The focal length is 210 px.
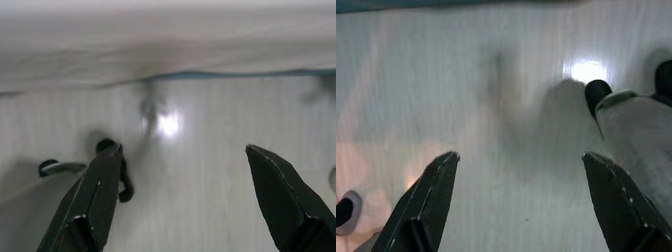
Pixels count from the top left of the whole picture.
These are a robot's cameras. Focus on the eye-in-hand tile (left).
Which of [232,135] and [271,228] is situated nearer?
[271,228]

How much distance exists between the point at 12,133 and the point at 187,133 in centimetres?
47.7

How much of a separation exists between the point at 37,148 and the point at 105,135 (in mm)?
184

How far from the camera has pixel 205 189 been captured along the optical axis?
64.2 cm

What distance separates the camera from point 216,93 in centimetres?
62.2

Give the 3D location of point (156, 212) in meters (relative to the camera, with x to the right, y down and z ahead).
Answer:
(-0.033, 0.271, 0.632)

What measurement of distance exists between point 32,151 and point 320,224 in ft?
2.130

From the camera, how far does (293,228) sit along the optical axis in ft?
0.233

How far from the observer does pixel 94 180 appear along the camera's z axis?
80 mm

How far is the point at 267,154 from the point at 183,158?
54.2 cm

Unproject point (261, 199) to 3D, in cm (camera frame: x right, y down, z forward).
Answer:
(4.8, 3.9, 10.7)

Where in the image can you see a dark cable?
(83, 168)

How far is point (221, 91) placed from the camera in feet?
2.044

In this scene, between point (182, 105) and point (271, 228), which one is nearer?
point (271, 228)

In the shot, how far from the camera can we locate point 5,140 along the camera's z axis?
56.4 centimetres

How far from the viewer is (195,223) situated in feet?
2.129

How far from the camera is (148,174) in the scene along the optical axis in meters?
0.620
